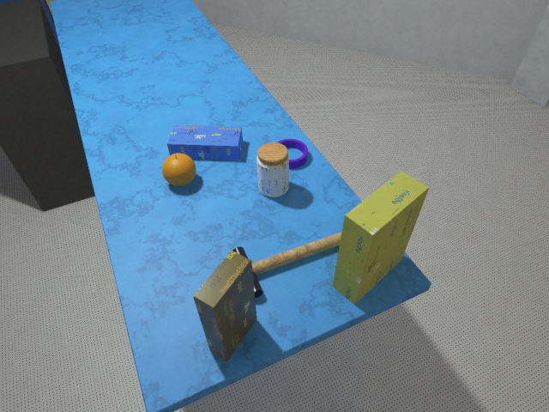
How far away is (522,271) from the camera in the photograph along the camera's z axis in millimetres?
1675

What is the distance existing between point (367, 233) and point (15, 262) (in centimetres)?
169.5

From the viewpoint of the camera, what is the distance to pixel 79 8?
1.720m

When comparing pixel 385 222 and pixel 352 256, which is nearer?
pixel 385 222

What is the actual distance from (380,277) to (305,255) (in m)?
0.152

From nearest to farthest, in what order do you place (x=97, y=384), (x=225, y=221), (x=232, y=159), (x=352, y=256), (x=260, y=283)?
(x=352, y=256) < (x=260, y=283) < (x=225, y=221) < (x=232, y=159) < (x=97, y=384)

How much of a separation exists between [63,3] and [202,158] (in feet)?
4.132

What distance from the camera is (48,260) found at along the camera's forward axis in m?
1.740

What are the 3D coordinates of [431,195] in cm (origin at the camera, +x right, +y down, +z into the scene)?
(76.9, -5.2, 197.5)

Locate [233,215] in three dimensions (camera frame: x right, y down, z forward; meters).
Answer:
(-0.093, 0.022, 0.921)

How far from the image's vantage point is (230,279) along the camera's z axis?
0.585m

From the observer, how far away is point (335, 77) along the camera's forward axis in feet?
8.924

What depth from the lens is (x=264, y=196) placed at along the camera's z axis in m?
0.961

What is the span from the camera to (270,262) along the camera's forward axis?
80.5cm

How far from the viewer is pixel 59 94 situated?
5.238ft

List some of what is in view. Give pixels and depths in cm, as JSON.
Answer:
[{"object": "jar", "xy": [273, 169], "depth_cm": 88.6}, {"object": "box", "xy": [377, 235], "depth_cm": 62.2}]

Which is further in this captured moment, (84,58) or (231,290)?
(84,58)

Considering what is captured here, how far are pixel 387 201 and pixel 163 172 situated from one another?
1.764ft
